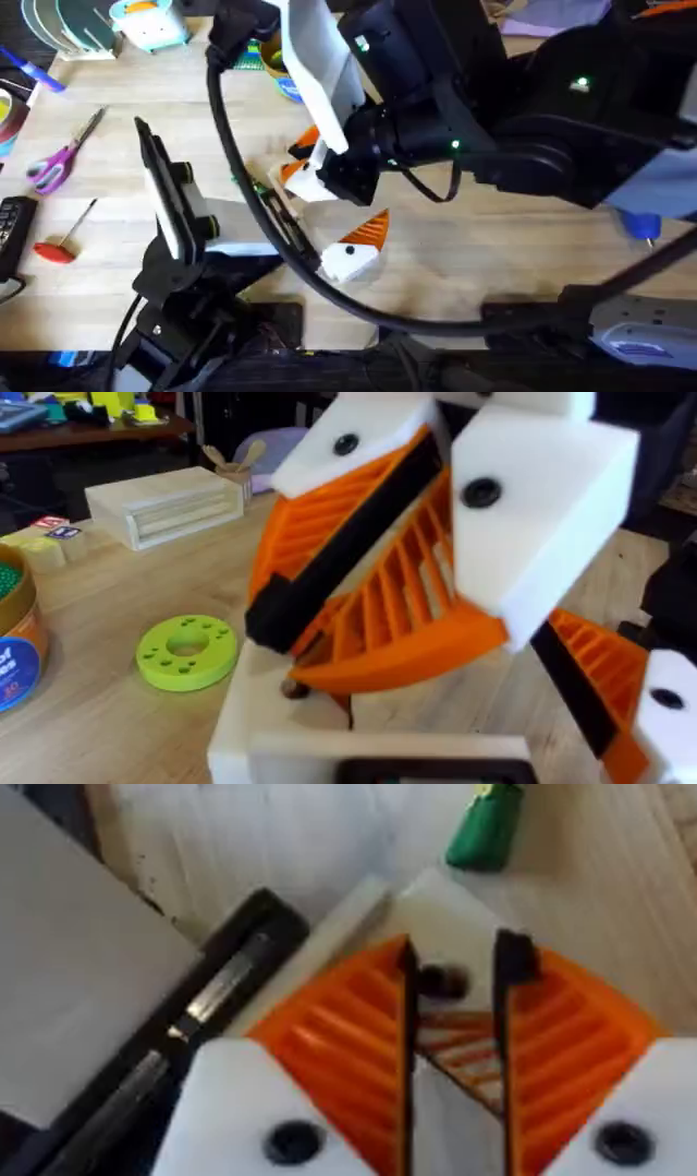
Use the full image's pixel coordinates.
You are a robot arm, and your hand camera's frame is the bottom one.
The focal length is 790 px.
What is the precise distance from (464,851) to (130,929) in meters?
0.230

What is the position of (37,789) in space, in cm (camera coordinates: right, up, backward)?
(-16.9, 10.5, -45.5)

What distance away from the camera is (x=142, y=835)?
17.61 inches

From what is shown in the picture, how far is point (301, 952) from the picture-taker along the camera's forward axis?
20.9 cm

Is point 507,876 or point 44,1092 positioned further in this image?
point 507,876

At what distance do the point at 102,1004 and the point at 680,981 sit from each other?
0.289m

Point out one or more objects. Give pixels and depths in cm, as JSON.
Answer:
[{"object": "black bar holder", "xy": [150, 1091], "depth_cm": 20.6}]

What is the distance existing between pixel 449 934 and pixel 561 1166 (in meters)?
0.107

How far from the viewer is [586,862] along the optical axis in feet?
1.309

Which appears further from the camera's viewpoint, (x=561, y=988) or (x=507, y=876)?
(x=507, y=876)

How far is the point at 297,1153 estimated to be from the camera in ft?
0.404

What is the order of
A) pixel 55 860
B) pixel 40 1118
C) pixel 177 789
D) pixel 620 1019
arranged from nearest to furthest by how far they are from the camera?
pixel 620 1019
pixel 55 860
pixel 40 1118
pixel 177 789

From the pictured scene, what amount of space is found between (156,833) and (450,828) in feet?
0.528

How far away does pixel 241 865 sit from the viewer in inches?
17.03

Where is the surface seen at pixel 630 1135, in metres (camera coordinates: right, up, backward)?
(0.044, -0.024, -0.119)

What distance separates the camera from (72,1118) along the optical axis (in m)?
0.200

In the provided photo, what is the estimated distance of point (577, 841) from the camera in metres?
0.402

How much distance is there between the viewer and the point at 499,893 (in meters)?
0.403
